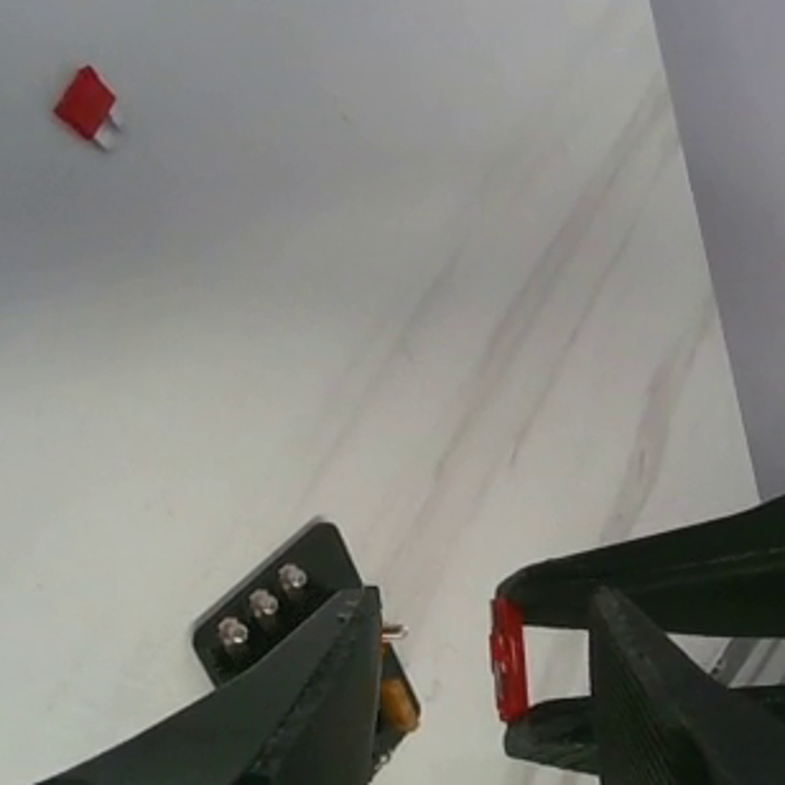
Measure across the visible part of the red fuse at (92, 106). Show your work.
Real span ≈ 1.7 cm
Edge pixels: (68, 90), (119, 124)
Span in pixels = √((119 - 68)² + (124 - 90)²) = 61 px
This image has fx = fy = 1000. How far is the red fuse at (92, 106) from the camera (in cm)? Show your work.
Depth = focal length × real span / span in pixels = 1000 × 1.7 / 61 = 27.9 cm
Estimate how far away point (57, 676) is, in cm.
26.2
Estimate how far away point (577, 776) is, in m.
0.472
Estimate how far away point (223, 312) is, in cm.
32.2
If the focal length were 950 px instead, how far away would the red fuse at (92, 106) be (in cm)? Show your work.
Depth = focal length × real span / span in pixels = 950 × 1.7 / 61 = 26.5 cm
